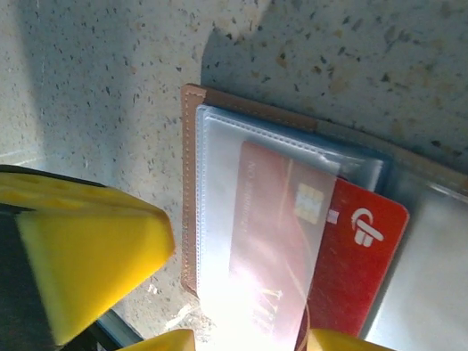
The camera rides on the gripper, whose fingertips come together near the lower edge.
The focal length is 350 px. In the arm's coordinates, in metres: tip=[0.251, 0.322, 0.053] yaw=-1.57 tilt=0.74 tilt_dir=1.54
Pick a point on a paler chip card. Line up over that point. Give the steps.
Paler chip card: pixel (280, 268)
Going straight down, the gripper lands at: (312, 295)
Error right in the picture: about -0.012 m
Error up in the picture: about 0.005 m
Picture right, in the arm's axes = (cos(yaw), sin(yaw)) = (cos(-1.57), sin(-1.57)) = (0.001, -1.000)
Picture up, in the arm's axes = (-sin(yaw), cos(yaw)) = (1.000, 0.001)
Move = error right * picture right + error up * picture up = -0.012 * (0.001, -1.000) + 0.005 * (1.000, 0.001) = (0.005, 0.012) m
Goal = tip + move = (0.251, 0.322) + (0.005, 0.012) = (0.256, 0.334) m
Length of the move = sqrt(0.005^2 + 0.012^2) = 0.013 m
Lined up before moving (within 0.02 m)? 0.013 < 0.02, so yes
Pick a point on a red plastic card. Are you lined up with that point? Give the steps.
Red plastic card: pixel (360, 258)
Going straight down, the gripper lands at: (312, 295)
Error right in the picture: about 0.014 m
Error up in the picture: about 0.019 m
Picture right, in the arm's axes = (cos(yaw), sin(yaw)) = (cos(-1.57), sin(-1.57)) = (0.001, -1.000)
Picture up, in the arm's axes = (-sin(yaw), cos(yaw)) = (1.000, 0.001)
Move = error right * picture right + error up * picture up = 0.014 * (0.001, -1.000) + 0.019 * (1.000, 0.001) = (0.019, -0.014) m
Goal = tip + move = (0.251, 0.322) + (0.019, -0.014) = (0.270, 0.308) m
Length of the move = sqrt(0.019^2 + (-0.014)^2) = 0.024 m
Lined up (within 0.02 m)? 0.024 >= 0.02, so no
